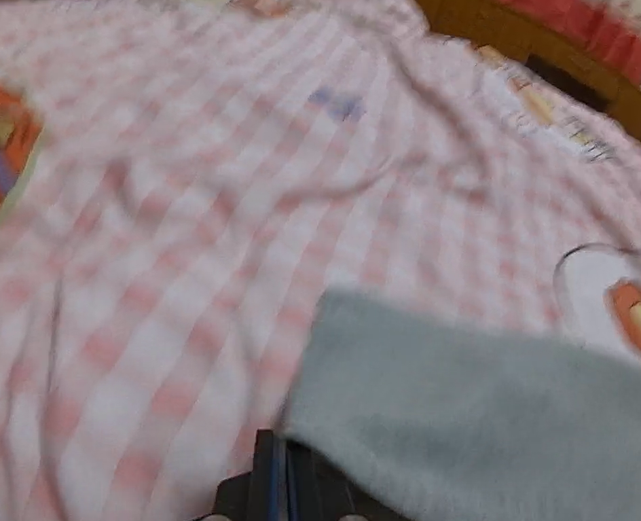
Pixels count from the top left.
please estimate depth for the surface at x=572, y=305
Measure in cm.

30.5

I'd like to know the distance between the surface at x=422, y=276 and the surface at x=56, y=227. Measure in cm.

23.5

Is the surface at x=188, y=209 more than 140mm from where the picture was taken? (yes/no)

yes

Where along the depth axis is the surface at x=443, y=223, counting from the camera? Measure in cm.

33.6

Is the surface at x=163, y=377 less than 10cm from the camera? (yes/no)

no

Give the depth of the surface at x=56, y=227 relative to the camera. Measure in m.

0.206

